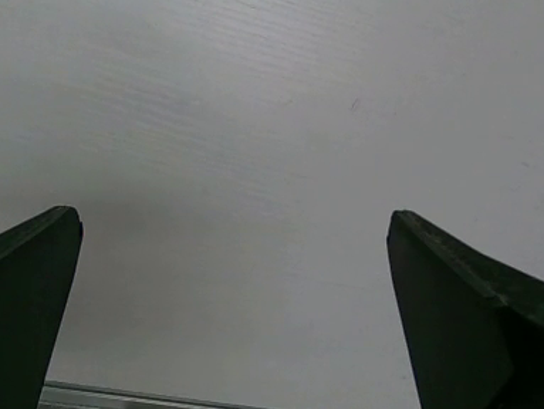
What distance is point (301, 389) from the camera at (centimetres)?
37.0 cm
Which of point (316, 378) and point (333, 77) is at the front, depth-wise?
point (333, 77)
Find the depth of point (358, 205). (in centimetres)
33.7 cm
